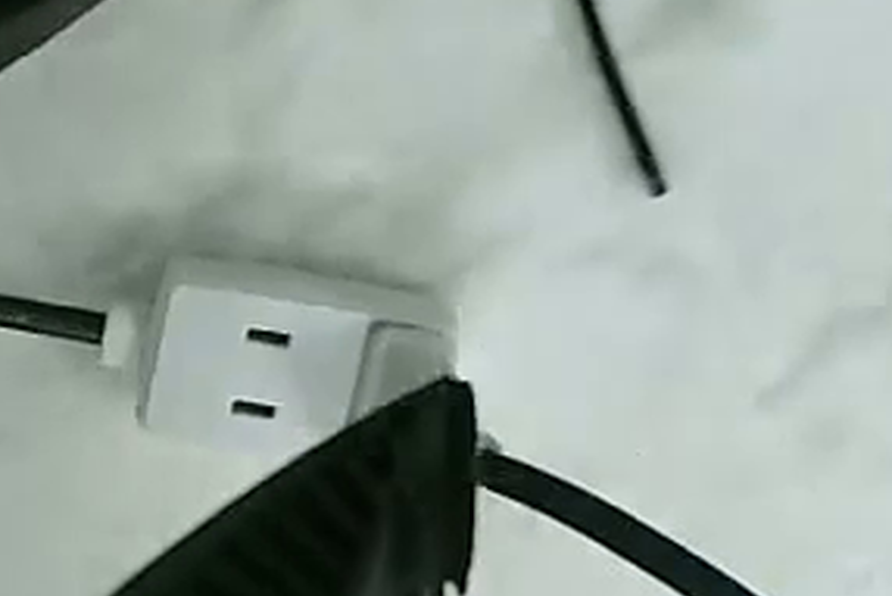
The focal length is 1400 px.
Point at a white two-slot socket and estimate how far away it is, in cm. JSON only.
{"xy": [272, 360], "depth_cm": 22.5}
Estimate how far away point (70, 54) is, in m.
0.216
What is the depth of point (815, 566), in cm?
24.8
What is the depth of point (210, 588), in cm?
10.4
